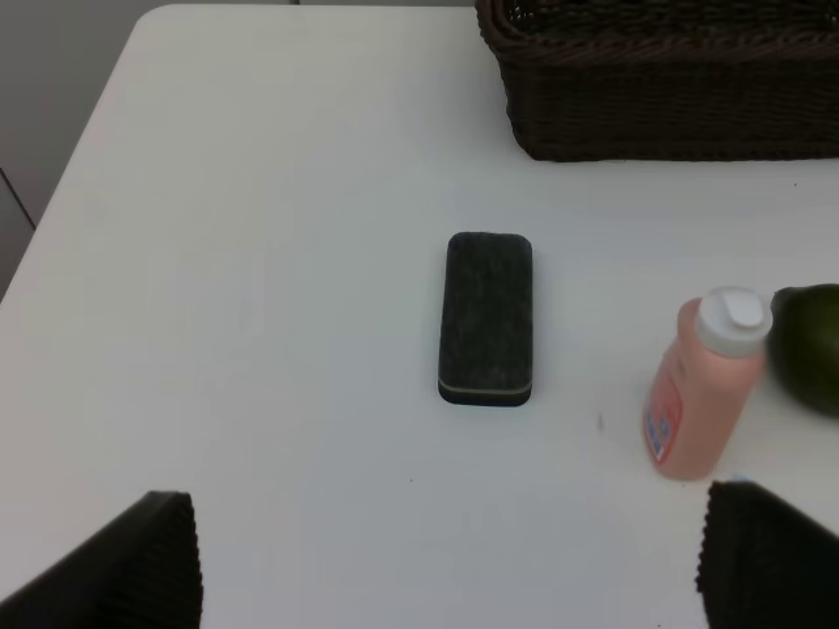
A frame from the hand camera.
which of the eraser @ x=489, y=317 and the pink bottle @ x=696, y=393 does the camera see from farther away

eraser

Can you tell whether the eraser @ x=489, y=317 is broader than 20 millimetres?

Yes

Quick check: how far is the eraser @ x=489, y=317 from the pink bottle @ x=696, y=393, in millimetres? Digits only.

113

